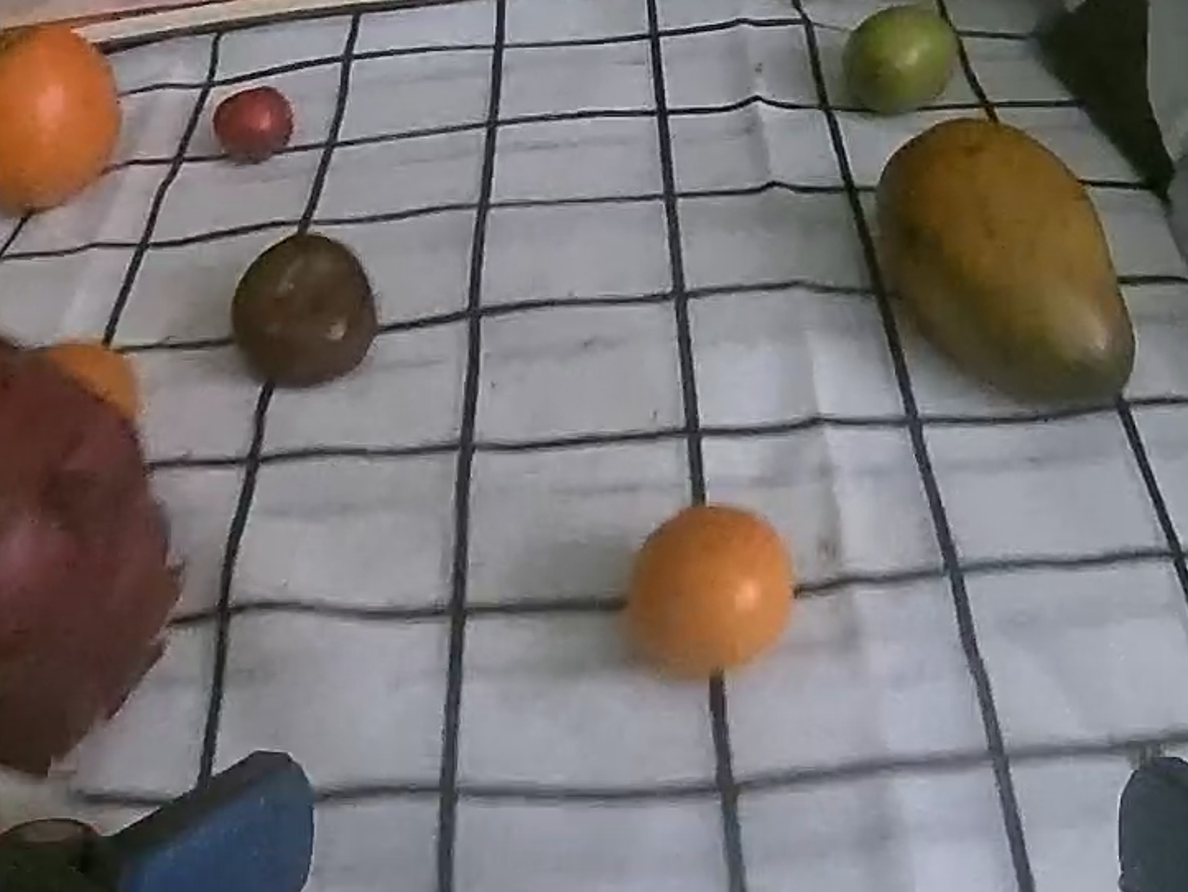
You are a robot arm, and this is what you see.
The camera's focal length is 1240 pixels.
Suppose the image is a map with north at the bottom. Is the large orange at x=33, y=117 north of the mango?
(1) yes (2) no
2
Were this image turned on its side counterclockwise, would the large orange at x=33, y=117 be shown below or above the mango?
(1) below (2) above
1
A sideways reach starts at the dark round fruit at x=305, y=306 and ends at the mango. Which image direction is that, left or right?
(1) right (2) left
1
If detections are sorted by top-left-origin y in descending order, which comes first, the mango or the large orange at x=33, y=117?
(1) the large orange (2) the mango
2
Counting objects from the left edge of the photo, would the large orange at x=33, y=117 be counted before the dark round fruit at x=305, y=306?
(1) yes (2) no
1
